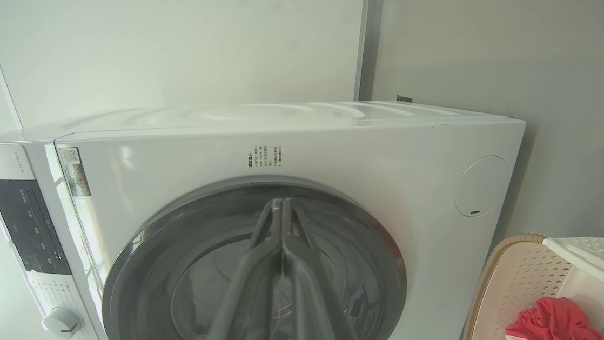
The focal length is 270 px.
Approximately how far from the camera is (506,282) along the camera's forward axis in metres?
0.372

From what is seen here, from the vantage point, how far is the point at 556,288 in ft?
1.213

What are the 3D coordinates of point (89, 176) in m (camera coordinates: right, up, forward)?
(-0.277, -0.008, 0.334)

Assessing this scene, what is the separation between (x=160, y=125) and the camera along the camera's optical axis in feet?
1.221

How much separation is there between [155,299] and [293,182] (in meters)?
0.280

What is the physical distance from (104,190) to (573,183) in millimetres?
675

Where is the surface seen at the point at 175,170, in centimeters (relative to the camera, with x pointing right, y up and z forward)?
(-16.9, 0.0, 35.2)

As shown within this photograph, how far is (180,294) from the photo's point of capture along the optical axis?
401mm

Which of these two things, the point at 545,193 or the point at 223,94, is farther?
the point at 223,94

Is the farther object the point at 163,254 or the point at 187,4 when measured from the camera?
the point at 187,4

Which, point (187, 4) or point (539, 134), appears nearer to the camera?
point (539, 134)

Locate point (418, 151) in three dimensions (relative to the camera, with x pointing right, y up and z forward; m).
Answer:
(0.177, 0.027, 0.417)

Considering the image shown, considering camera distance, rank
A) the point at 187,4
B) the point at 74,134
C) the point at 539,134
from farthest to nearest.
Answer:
1. the point at 187,4
2. the point at 539,134
3. the point at 74,134

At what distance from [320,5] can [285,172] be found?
30.43 inches

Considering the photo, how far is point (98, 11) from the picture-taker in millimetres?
816

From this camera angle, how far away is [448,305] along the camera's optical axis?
1.764ft

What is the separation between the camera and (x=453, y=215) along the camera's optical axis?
465mm

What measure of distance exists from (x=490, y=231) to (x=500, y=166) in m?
0.128

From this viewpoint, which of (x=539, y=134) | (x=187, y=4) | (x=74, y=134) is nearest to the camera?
(x=74, y=134)

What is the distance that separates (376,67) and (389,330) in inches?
37.49

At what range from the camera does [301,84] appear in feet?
3.326

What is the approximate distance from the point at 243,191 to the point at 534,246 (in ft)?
1.275

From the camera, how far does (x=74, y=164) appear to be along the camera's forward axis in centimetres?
32.8
